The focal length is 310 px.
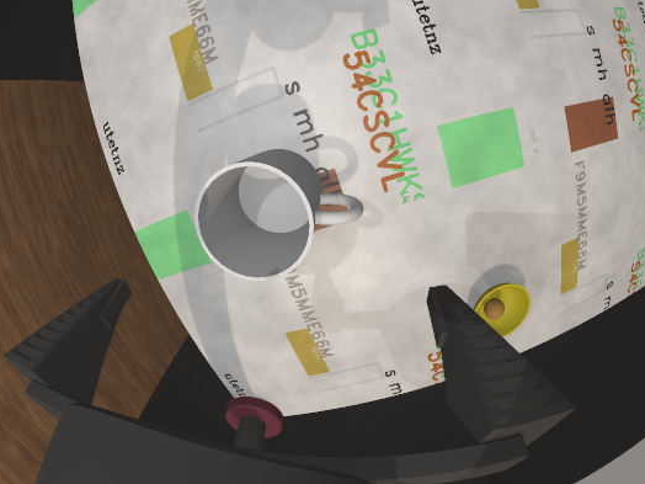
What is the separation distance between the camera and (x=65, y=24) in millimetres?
788

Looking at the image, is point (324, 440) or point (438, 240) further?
point (324, 440)

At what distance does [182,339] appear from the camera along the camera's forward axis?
774mm

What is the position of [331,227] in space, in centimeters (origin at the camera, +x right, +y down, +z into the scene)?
(0.9, -1.5, 31.6)

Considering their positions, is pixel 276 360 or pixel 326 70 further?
pixel 276 360

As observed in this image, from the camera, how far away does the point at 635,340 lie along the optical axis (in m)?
1.238

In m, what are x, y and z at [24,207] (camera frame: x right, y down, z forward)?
(-0.552, -0.051, 0.386)

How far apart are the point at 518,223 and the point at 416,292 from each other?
142 millimetres

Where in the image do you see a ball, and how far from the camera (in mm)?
[494,308], 313 mm

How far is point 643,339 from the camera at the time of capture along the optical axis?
1.237m

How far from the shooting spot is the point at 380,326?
1.177 ft

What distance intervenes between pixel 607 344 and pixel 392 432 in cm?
140.2

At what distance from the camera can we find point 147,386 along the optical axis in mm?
583

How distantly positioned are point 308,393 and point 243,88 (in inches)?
15.46

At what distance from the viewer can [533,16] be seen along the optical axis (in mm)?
214

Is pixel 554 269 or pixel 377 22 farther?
pixel 554 269

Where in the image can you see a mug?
(266,214)

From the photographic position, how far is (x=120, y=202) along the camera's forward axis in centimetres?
67.0

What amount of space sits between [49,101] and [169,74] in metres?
0.503
